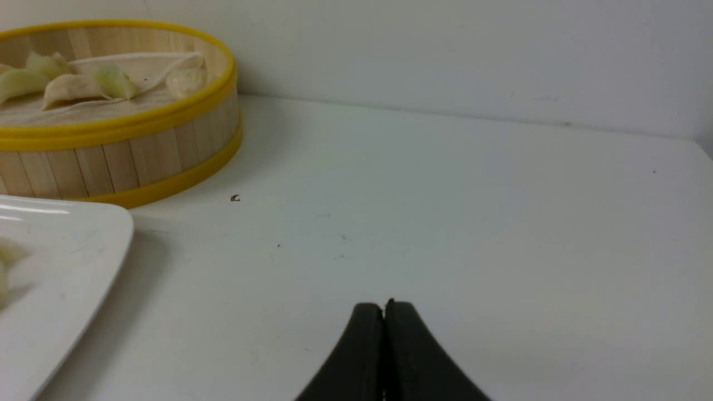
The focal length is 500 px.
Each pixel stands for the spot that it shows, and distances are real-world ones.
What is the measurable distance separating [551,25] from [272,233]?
0.341m

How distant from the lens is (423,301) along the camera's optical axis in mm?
339

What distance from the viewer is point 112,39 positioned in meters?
0.523

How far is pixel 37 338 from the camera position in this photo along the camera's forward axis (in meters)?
0.287

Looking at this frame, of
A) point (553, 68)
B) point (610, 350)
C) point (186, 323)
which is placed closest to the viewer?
point (610, 350)

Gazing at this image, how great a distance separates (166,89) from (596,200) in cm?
39.6

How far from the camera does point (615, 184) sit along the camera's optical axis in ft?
1.544

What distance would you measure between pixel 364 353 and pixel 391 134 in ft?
1.473

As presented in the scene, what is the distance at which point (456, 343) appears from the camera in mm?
312

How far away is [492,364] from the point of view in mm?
301

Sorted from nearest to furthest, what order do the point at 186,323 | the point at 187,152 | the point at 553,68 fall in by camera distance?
the point at 186,323 < the point at 187,152 < the point at 553,68

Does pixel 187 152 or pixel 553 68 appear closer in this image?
pixel 187 152

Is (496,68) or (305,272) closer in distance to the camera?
(305,272)

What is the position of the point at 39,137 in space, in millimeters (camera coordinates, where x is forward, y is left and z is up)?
(339, 212, 45)

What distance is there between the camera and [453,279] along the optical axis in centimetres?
35.7

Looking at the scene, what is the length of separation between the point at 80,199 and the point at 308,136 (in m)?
0.214

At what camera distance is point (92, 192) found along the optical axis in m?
0.377

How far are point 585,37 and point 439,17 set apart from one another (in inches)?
5.69

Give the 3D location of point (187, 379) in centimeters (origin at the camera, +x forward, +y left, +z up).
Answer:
(28.1, 9.3, -9.7)

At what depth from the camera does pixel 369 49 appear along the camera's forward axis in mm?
534

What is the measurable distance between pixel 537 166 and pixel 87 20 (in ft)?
1.623

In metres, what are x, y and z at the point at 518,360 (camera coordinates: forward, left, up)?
(0.303, -0.097, -0.093)

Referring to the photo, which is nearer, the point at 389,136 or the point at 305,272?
the point at 305,272
